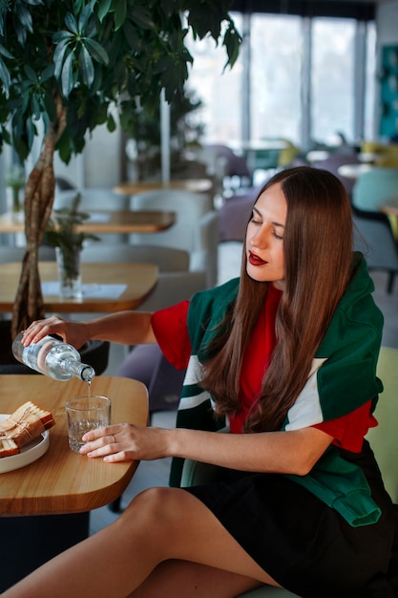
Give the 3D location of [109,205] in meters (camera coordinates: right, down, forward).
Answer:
(-0.65, -0.67, 5.85)

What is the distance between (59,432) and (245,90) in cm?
1344

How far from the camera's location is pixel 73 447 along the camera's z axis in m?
1.50

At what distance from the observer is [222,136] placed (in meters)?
15.0

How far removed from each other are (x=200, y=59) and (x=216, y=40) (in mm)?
11700

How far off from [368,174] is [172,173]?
104 inches

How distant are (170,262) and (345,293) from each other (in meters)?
2.63

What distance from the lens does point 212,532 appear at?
1559 mm

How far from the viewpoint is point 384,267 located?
5.88m

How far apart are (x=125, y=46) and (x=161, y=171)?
628cm

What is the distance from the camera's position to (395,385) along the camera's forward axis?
188 centimetres

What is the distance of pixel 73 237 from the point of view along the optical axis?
288cm

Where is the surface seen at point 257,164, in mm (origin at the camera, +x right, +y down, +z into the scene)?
(1007, -2318, 13984)

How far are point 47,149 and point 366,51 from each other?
14301mm

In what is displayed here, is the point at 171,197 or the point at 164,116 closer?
the point at 171,197

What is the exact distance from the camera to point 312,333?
5.40 ft

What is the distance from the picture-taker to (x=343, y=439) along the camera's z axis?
1589 mm

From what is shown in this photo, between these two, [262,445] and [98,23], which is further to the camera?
[98,23]

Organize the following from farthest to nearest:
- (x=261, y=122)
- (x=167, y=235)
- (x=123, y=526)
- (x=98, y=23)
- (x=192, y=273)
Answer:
(x=261, y=122), (x=167, y=235), (x=192, y=273), (x=98, y=23), (x=123, y=526)

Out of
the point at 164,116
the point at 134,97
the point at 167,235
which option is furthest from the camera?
the point at 164,116

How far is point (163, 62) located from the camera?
2.13 meters

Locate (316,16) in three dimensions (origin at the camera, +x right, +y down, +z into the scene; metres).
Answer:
(2.12, -5.09, 14.59)

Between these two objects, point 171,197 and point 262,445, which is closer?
point 262,445
